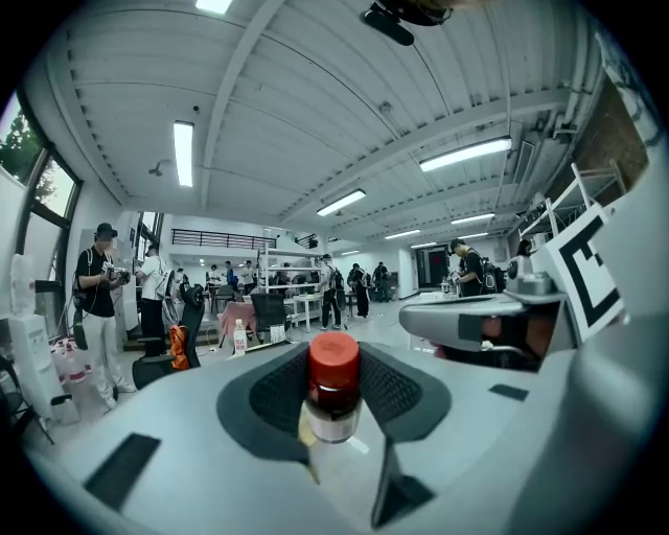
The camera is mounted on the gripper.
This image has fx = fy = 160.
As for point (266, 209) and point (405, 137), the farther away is point (266, 209).
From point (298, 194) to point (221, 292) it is 3.12 metres.
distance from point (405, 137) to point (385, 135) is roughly 0.26 metres
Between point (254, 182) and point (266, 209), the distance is 1.17 metres.
